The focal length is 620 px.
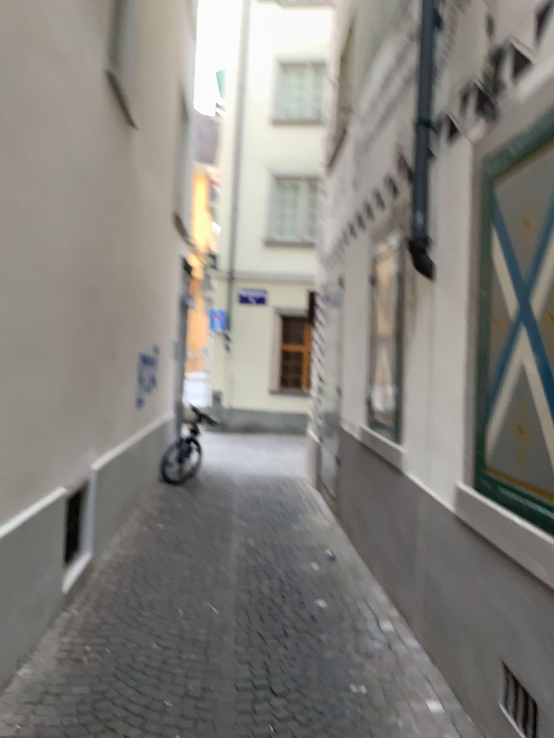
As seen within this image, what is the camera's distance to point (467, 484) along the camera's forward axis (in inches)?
116

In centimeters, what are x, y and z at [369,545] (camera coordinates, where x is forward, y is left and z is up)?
(486, -71, -139)

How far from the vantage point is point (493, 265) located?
263 cm

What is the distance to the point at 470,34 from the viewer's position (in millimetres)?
2982

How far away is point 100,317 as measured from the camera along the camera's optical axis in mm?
4535

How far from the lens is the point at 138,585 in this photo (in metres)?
4.17

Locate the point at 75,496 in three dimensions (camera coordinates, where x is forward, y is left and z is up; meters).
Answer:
(4.01, 1.31, -0.83)

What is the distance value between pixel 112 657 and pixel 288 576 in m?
1.72

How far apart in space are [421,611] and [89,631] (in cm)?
185

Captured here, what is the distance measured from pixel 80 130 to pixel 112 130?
1.06m

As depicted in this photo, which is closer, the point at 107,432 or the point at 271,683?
the point at 271,683

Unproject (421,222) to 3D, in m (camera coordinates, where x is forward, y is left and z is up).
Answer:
(3.51, -0.81, 0.82)

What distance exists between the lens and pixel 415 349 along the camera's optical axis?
387 cm

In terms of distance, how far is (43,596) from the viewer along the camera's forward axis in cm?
334

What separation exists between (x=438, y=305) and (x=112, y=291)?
265 cm

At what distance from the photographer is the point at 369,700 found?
2.90 metres

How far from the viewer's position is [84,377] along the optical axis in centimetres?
406

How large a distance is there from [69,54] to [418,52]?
6.47 ft

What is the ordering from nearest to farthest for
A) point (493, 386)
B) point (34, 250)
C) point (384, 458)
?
point (493, 386), point (34, 250), point (384, 458)

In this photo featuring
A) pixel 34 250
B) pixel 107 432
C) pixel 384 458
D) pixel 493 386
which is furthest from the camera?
pixel 107 432

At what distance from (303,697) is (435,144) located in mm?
2928

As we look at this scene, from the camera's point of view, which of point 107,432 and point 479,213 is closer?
point 479,213
